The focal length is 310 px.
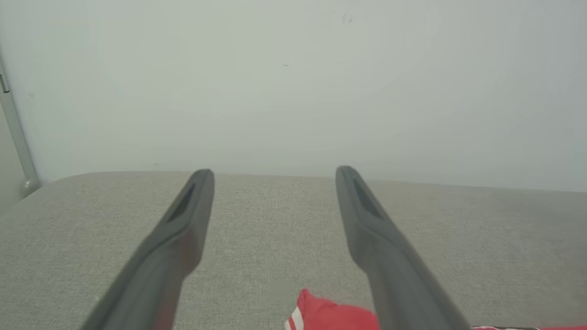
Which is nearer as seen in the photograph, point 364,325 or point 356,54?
point 364,325

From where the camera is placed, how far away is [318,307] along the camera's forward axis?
0.280 metres

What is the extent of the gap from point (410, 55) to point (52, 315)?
663 millimetres

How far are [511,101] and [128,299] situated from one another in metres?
0.799

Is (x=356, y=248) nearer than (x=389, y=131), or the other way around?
(x=356, y=248)

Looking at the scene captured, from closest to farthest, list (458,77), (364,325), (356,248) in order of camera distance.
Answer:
(356,248)
(364,325)
(458,77)

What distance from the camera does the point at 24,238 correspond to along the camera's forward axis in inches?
13.69

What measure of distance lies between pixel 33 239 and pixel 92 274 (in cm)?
11.2

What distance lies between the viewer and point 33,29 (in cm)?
56.1

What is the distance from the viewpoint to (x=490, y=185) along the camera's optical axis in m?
0.740

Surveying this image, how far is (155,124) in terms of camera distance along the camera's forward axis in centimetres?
65.5

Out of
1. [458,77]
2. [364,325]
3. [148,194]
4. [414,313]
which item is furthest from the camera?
[458,77]

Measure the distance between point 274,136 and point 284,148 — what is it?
0.033m

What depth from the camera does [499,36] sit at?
60.3 cm

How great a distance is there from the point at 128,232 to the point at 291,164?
0.396m

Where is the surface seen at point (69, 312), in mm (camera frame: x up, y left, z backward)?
(-128, 194, -263)

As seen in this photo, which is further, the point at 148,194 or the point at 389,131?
the point at 389,131

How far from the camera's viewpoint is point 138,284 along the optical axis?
6.4 cm

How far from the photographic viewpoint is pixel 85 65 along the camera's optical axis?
1.960 feet

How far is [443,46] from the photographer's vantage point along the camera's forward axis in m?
0.606

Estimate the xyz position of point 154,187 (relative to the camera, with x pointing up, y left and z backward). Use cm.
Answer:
(-3.4, 21.2, -47.2)

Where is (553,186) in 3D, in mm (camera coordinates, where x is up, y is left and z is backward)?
(-54, -639, -753)

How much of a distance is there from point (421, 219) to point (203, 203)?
1.293ft
